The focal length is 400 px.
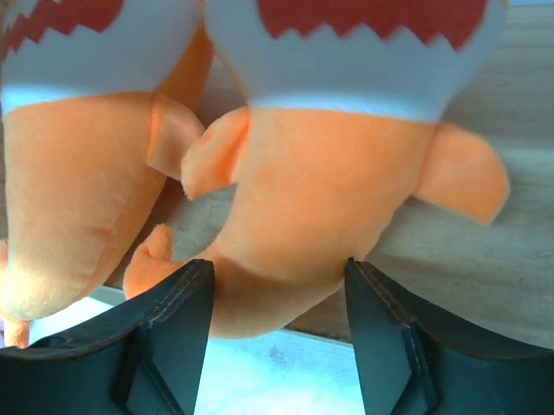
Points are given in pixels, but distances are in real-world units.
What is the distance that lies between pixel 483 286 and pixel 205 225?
132 mm

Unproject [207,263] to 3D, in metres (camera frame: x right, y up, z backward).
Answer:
(-0.024, -0.019, -0.139)

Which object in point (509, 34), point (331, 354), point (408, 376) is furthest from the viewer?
point (331, 354)

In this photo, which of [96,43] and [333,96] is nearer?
[333,96]

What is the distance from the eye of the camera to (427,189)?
0.150m

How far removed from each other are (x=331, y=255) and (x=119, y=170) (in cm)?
9.9

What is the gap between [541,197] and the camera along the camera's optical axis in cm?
17.0

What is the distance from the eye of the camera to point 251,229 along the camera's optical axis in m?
0.141

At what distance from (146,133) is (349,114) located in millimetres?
94

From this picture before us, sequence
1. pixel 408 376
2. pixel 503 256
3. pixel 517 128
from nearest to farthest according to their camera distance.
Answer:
pixel 408 376, pixel 503 256, pixel 517 128

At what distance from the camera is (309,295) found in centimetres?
14.8

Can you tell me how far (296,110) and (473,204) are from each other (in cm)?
7.3

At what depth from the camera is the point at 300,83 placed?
13.4cm

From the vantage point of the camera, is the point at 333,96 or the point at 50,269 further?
the point at 50,269

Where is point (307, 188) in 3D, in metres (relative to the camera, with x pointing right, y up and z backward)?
(0.010, 0.007, -0.136)

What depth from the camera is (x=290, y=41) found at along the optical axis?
13.1 cm

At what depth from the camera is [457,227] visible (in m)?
0.174

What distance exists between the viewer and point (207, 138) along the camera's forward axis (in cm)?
15.9

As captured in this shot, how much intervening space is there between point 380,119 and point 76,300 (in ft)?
0.524

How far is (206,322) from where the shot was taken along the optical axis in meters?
0.136

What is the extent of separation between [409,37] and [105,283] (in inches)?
7.18

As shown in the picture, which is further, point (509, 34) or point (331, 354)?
point (331, 354)

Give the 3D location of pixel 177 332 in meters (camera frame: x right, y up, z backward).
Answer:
(-0.025, -0.031, -0.100)
